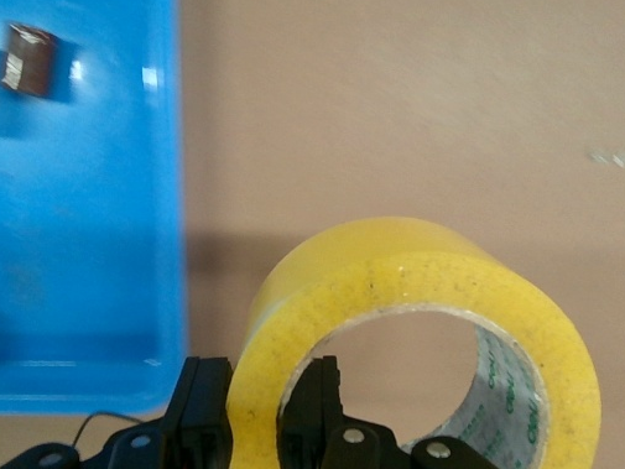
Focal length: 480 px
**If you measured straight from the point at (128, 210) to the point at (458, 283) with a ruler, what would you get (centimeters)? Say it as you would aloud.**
twenty-seven centimetres

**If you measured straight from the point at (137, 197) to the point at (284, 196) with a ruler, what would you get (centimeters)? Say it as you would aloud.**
ten centimetres

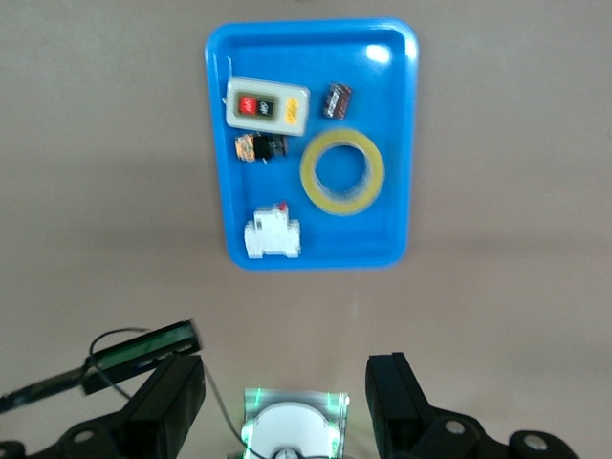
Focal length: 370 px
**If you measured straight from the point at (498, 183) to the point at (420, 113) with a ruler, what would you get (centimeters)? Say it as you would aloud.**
sixteen centimetres

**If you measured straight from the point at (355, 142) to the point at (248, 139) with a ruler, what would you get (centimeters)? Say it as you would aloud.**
fourteen centimetres

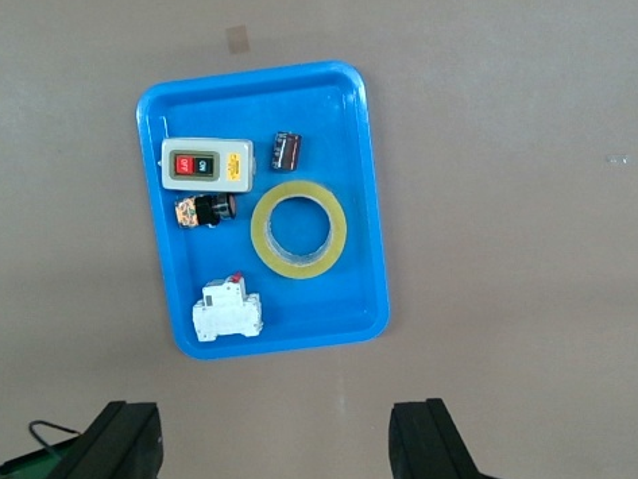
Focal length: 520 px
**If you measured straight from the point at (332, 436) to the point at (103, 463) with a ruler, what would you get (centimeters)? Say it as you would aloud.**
fifty-seven centimetres

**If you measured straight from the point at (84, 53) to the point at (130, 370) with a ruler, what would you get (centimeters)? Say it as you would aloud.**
forty centimetres

